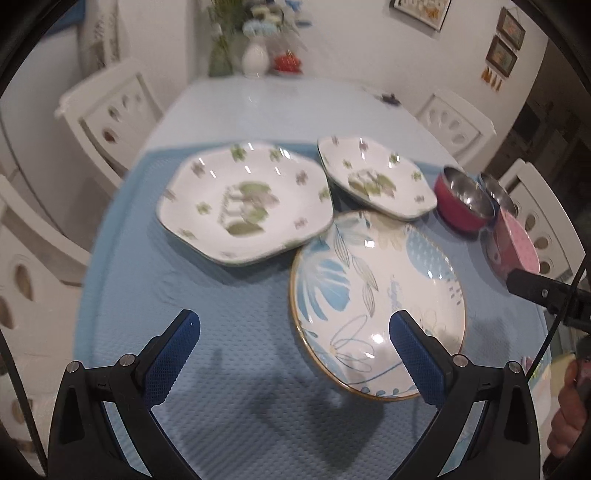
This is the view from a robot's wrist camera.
Q1. Quick one: depth of the round leaf-print plate @ (x=372, y=295)?
A1. 0.211 m.

Q2. What depth does the camera see the blue mat @ (x=155, y=302) at?
A2. 0.176 m.

Q3. If I drew a straight line from the blue mat @ (x=155, y=302) to the spot at pixel (x=356, y=413), how long would it be?
A3. 0.204 m.

Q4. How much distance separates the camera from the spot at pixel (x=323, y=328)?
A4. 0.184 m.

Q5. Give the depth of the spot at pixel (x=356, y=413) relative to the camera.
A5. 0.150 m.

